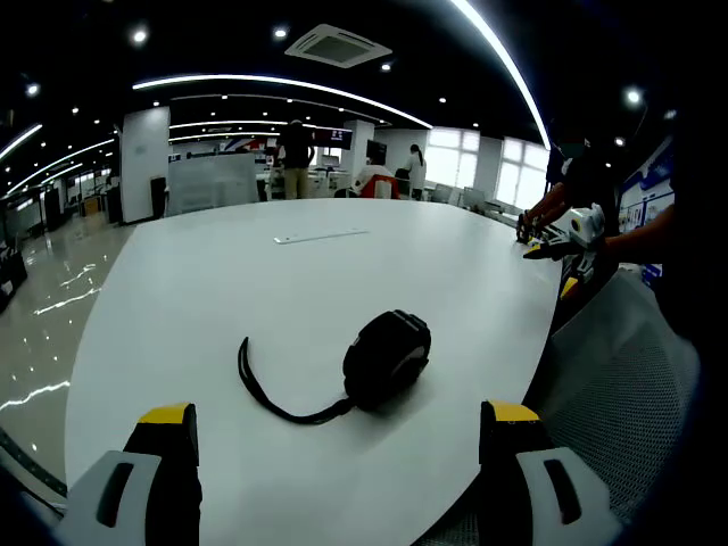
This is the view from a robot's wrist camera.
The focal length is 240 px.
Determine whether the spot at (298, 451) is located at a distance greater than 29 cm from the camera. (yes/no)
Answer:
no
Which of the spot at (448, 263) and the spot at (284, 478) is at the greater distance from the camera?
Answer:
the spot at (448, 263)
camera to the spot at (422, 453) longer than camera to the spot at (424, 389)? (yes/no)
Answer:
no
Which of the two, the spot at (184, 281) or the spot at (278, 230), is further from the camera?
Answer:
the spot at (278, 230)
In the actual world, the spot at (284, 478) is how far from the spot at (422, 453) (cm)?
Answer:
around 11.7 cm
